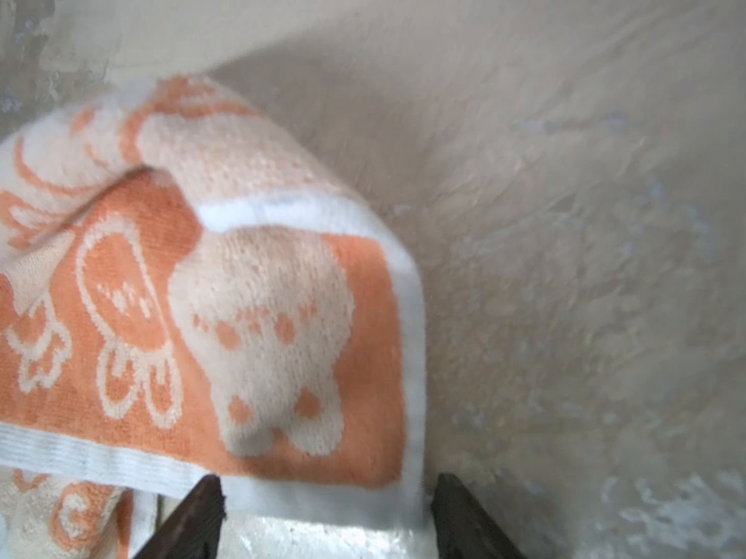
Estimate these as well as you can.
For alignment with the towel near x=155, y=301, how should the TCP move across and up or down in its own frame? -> 5.4cm left, 3.8cm up
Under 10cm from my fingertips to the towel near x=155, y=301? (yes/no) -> Yes
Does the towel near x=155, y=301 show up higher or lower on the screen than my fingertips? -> Higher
